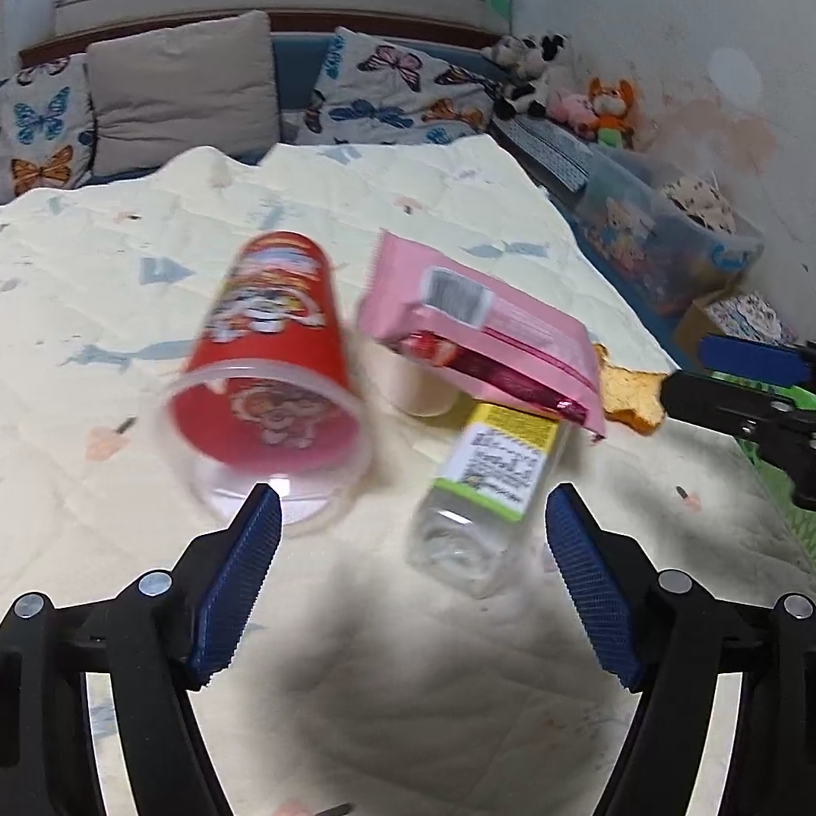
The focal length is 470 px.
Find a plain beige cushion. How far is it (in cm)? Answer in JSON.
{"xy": [167, 92], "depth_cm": 107.8}
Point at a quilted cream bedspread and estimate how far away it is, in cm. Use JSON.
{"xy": [391, 706], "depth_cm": 15.4}
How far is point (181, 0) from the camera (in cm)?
139.0
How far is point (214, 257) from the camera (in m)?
0.339
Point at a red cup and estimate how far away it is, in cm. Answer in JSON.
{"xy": [264, 373], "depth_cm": 15.1}
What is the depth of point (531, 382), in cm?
19.5
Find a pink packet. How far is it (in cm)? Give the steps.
Position in the image: (488, 339)
Edges: (369, 279), (599, 395)
Size in pixels = sqrt((599 - 369)**2 + (395 - 279)**2) = 258 px
True size ~ 11.1 cm
Distance from the camera = focal length * true size / size in pixels = 470 * 11.1 / 258 = 20.2 cm
